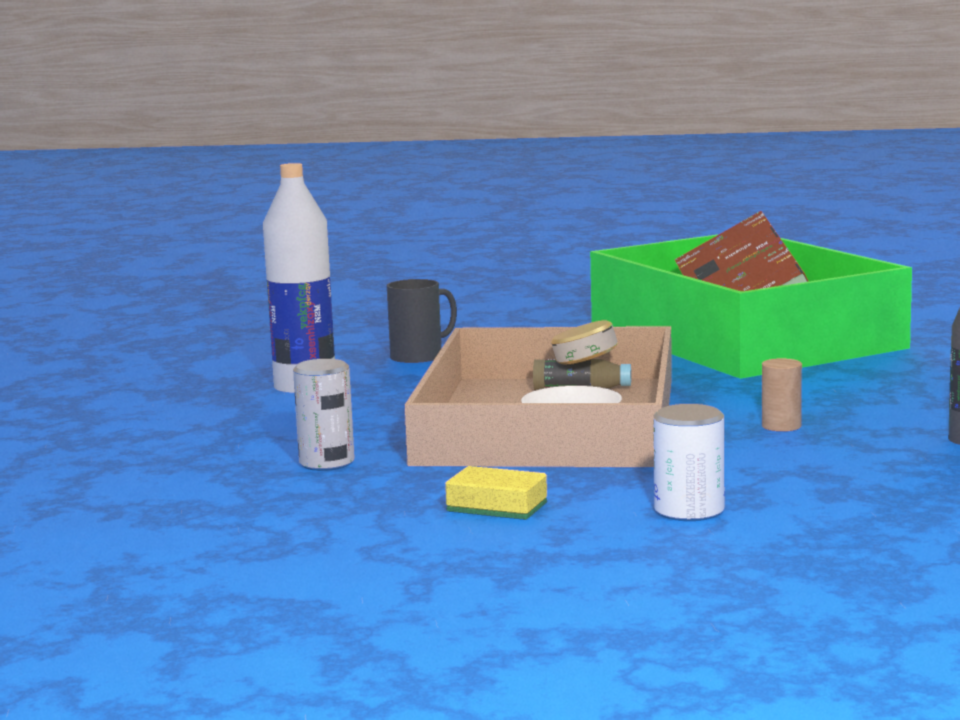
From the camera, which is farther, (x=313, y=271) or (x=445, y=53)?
(x=445, y=53)

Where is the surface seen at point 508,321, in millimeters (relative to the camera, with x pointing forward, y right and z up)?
(2752, 46, 62)

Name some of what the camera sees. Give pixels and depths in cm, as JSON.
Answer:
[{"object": "can", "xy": [323, 414], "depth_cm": 199.1}]

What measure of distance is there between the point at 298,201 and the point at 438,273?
86.5cm

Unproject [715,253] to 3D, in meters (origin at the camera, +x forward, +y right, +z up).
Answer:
(2.588, 0.358, 0.162)

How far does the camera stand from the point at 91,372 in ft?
8.281

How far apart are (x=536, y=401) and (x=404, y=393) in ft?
0.750

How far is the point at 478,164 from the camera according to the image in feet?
15.271

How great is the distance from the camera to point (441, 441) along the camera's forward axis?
6.580 ft

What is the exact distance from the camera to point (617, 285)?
8.557ft

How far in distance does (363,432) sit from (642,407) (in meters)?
0.392

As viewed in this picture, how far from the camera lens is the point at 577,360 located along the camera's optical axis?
2.243m

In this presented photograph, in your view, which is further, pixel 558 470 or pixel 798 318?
pixel 798 318

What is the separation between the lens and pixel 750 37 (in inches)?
199.41

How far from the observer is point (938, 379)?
7.569 ft

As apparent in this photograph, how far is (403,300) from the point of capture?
8.157 ft

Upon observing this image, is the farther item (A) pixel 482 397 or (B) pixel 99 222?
(B) pixel 99 222

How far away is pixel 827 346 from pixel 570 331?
0.389m
